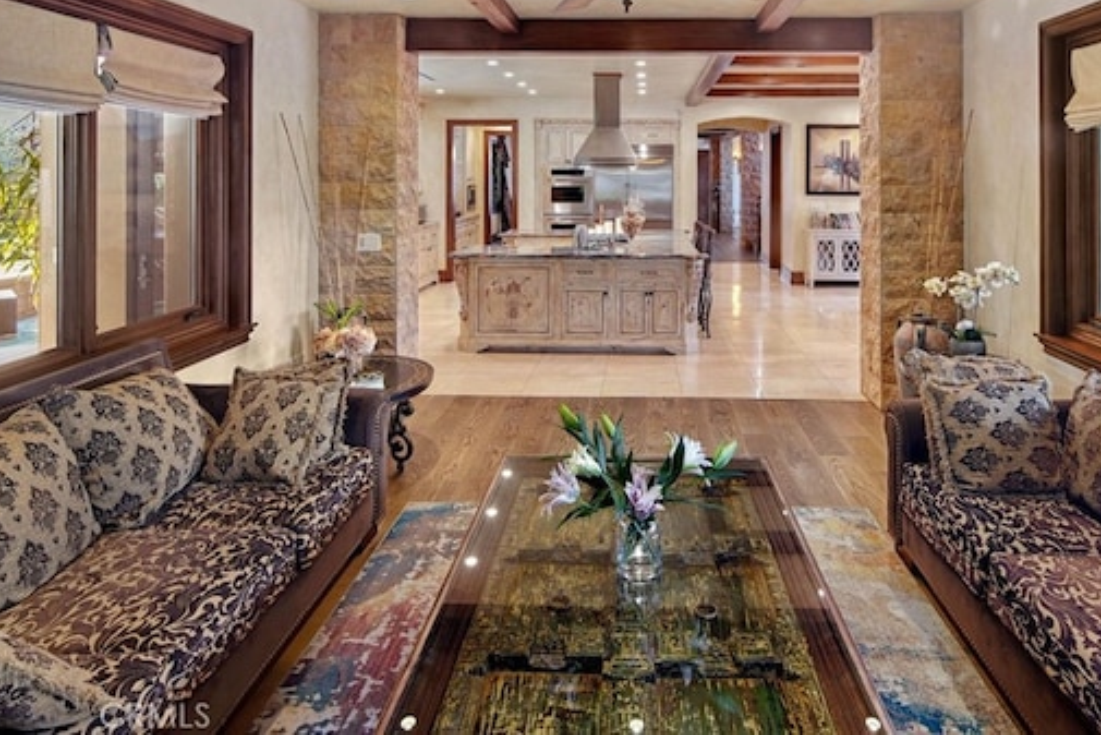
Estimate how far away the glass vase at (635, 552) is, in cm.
220.9
